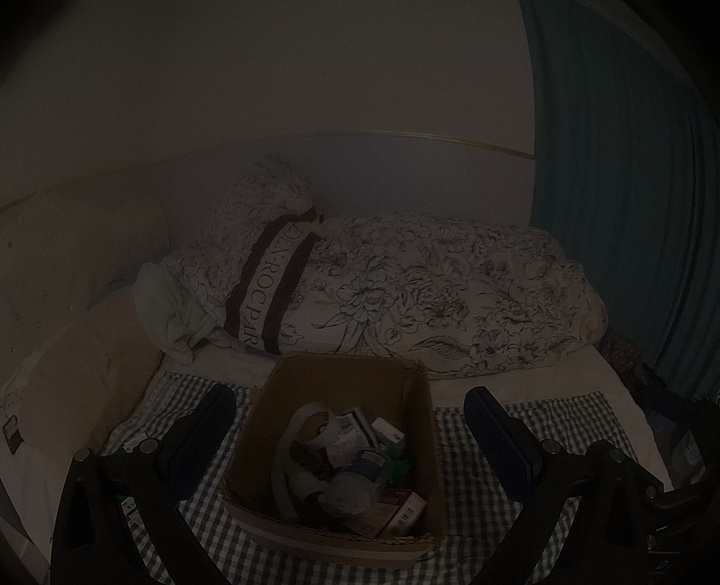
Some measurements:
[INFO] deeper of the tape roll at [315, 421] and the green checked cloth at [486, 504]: the tape roll
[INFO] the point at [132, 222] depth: 108.6cm
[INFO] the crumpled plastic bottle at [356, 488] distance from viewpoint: 26.9cm
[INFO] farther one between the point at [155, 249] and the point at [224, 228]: the point at [155, 249]
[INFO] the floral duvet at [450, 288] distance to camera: 60.1cm
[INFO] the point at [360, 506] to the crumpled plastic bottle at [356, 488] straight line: 2.6cm
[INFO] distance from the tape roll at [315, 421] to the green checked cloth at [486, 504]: 33.3cm
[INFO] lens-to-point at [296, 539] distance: 19.5cm
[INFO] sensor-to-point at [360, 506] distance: 26.6cm
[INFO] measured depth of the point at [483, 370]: 54.7cm
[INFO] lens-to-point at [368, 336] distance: 54.0cm
